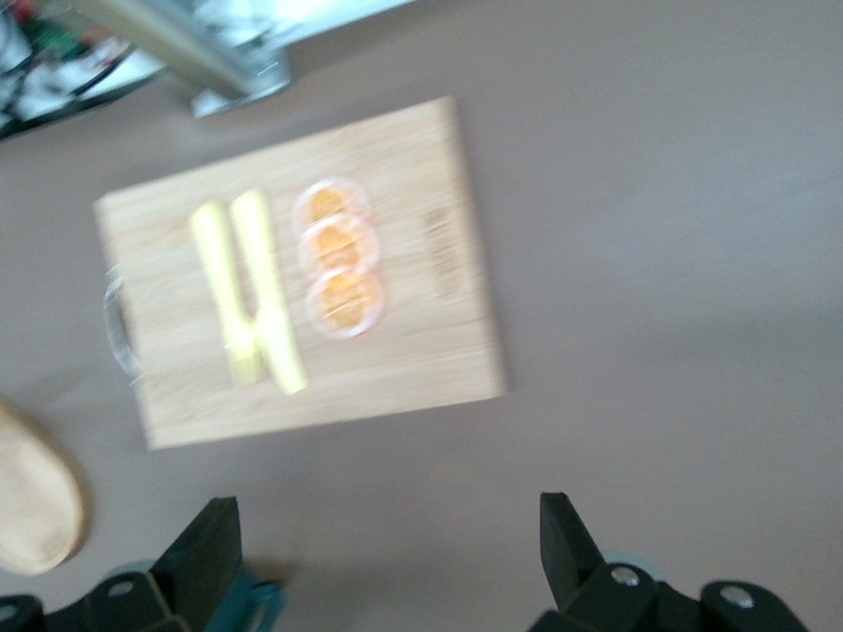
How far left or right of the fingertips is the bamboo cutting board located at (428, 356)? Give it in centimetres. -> 1.6 centimetres right, more or less.
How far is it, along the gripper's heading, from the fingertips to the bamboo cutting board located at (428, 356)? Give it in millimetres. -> 255 millimetres.
